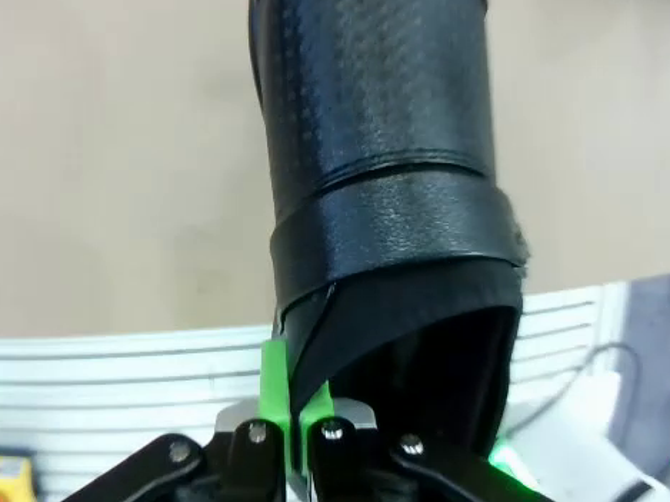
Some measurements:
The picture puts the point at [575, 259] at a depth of 42.2 centimeters.
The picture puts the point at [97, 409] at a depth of 49.6 centimeters.
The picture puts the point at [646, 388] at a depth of 177.8 centimeters.
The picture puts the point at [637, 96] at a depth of 40.1 centimeters.
